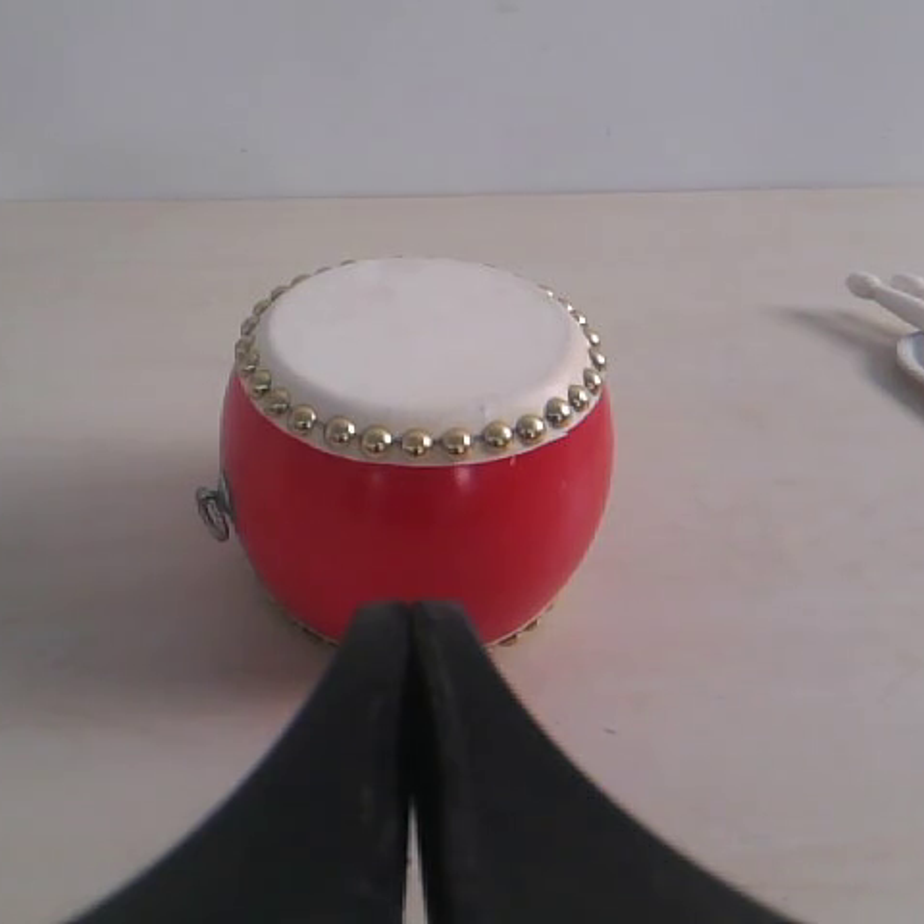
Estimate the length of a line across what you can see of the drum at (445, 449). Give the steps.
Actual span: about 13.3 cm
Edges: (220, 447), (613, 452)
Span in the image = sqrt((613 - 220)^2 + (452 - 447)^2) = 393 px
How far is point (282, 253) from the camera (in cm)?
59.9
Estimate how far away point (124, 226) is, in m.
0.62
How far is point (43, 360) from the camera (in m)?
0.49
